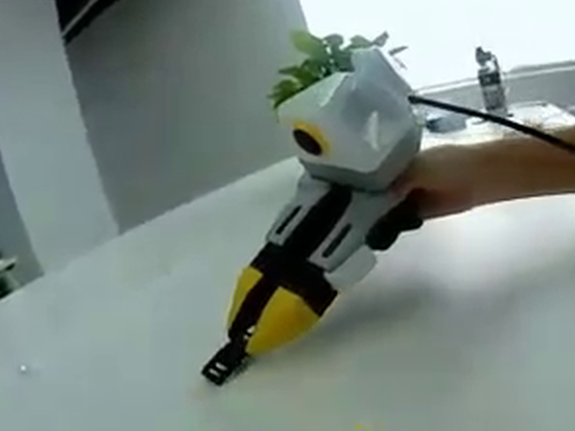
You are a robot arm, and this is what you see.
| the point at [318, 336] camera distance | 0.270m |
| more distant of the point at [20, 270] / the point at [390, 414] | The point at [20, 270] |
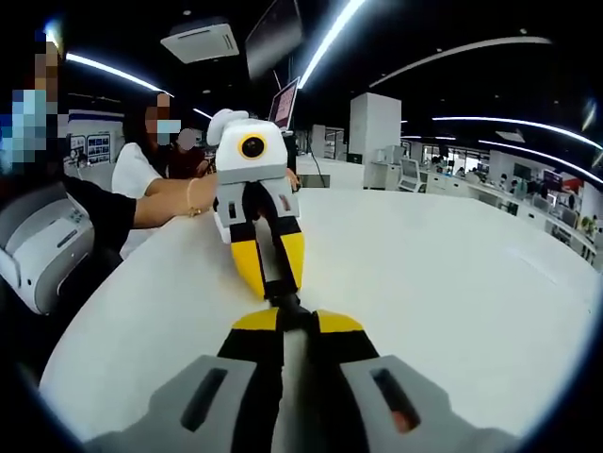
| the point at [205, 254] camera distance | 0.208m |
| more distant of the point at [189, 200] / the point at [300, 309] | The point at [189, 200] |
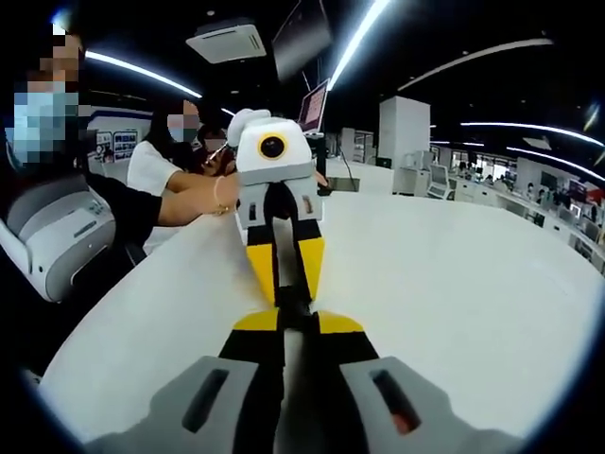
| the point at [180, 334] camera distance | 0.104m |
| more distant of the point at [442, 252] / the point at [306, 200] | The point at [442, 252] |
